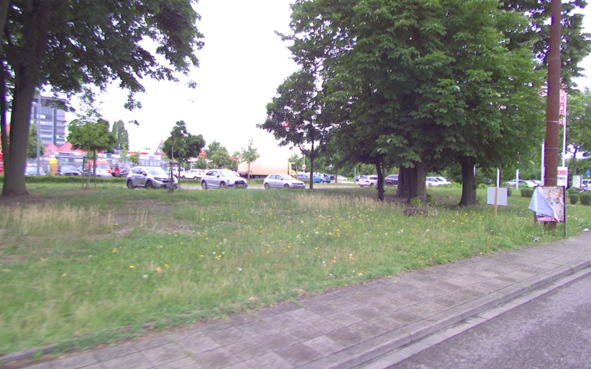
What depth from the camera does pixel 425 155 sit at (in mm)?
16380

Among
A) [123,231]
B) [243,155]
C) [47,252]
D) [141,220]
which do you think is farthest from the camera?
[243,155]

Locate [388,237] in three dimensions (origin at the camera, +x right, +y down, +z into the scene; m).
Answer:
(1.79, 0.99, 7.91)

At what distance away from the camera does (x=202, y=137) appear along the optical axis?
43.9 metres

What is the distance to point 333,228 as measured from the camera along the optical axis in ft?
28.1

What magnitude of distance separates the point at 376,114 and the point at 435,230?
914cm

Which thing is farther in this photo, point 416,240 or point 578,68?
point 578,68

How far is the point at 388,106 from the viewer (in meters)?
15.7

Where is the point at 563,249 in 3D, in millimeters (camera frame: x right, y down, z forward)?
(5530, 1298, 8688)

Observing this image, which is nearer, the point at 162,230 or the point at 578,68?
the point at 162,230

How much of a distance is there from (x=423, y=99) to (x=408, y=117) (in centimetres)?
110

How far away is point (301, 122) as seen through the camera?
30.3 meters

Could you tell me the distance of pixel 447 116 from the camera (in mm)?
14356

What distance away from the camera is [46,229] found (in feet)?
28.0

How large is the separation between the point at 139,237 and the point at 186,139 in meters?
36.3

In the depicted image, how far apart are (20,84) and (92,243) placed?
12161 millimetres

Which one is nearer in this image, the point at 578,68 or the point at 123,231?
the point at 123,231

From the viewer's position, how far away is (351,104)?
19782 millimetres

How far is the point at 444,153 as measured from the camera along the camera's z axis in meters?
16.7

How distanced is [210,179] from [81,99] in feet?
40.9

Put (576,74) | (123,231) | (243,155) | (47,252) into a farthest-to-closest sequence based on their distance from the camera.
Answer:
(243,155)
(576,74)
(123,231)
(47,252)

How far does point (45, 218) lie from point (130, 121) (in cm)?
1175

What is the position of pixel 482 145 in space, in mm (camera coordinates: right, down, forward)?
(7192, -1453, 15940)
